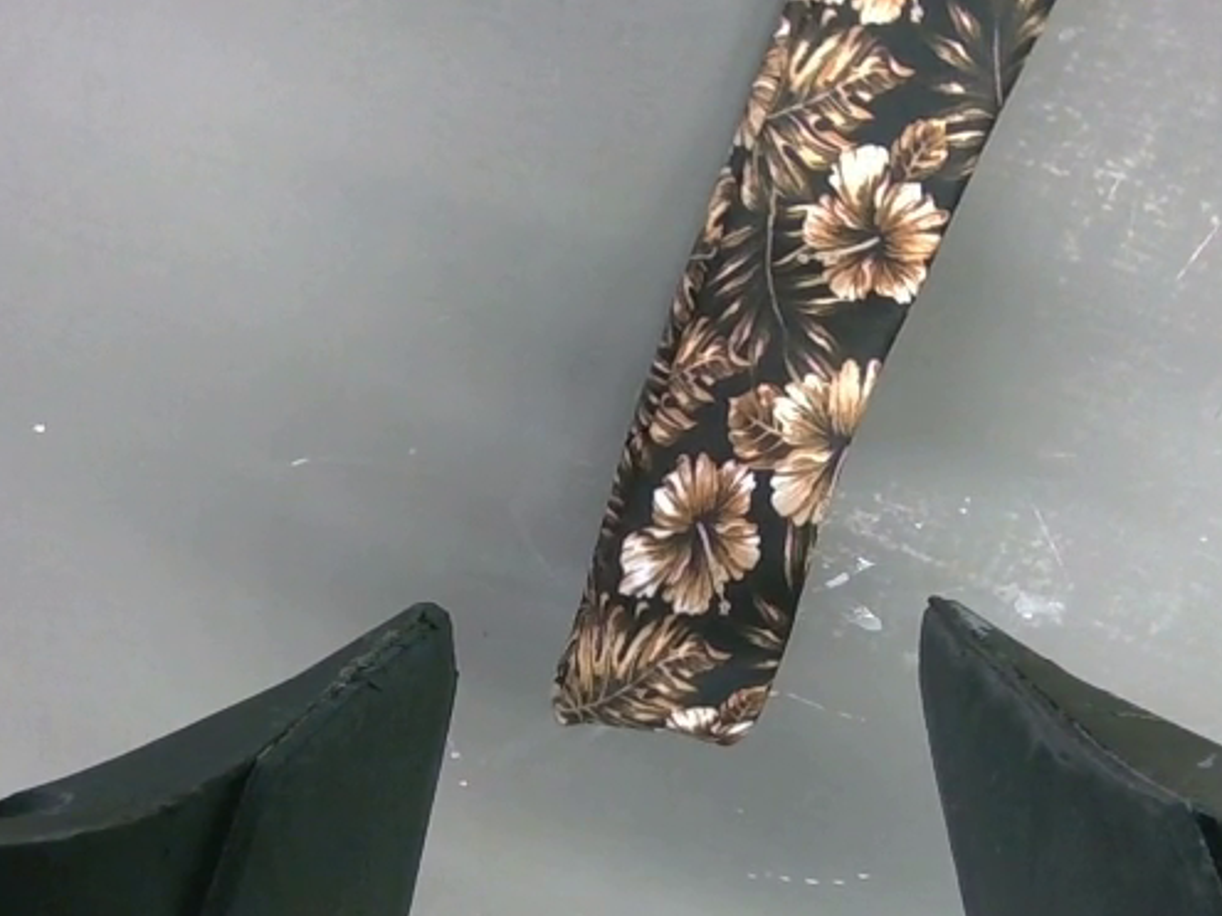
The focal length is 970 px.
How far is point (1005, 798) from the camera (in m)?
0.11
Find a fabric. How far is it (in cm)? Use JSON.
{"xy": [914, 18], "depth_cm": 14.4}
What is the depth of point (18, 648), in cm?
25.8
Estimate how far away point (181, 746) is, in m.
0.09
